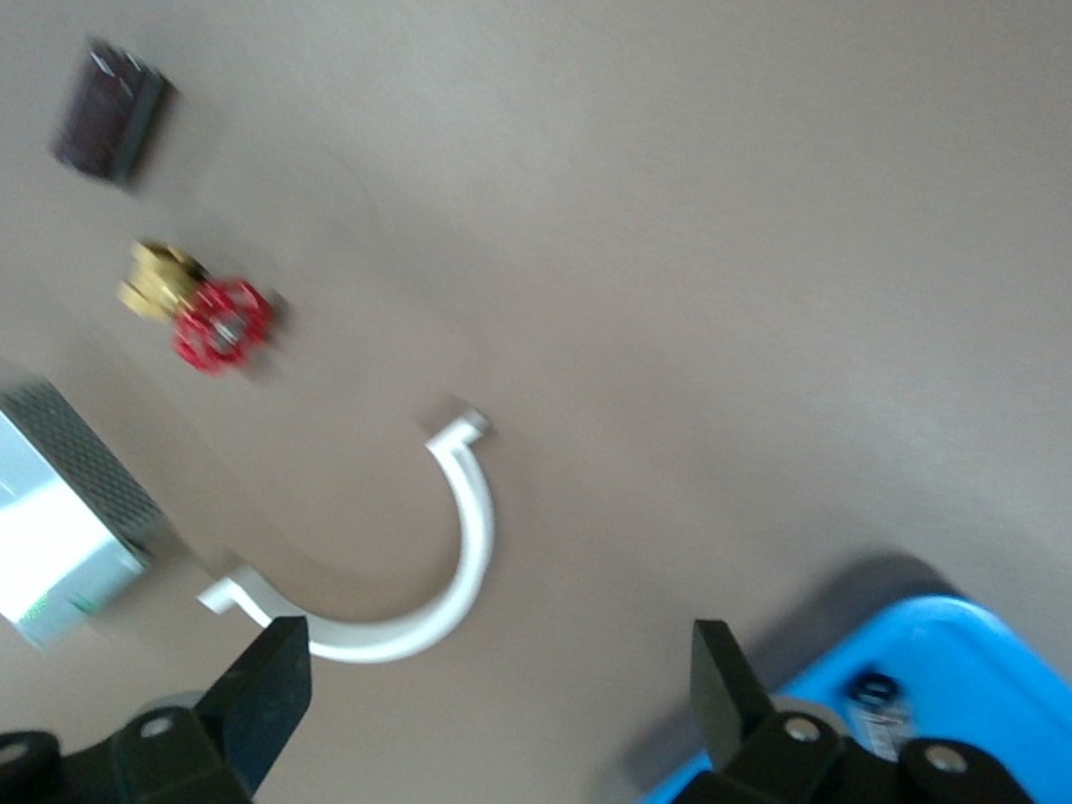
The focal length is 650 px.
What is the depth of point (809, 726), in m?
0.10
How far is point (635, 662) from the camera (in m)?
0.38
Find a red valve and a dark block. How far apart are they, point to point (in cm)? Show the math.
Red valve: at (220, 317), depth ≈ 31.6 cm
Dark block: at (109, 109), depth ≈ 31.4 cm
Offset in the image plane ≈ 11.4 cm
Depth offset = 31.6 − 31.4 = 0.2 cm
Straight-line distance = √(offset in the image plane² + depth offset²) = √(11.4² + 0.2²) = 11.4 cm
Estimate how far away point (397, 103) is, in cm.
32.1
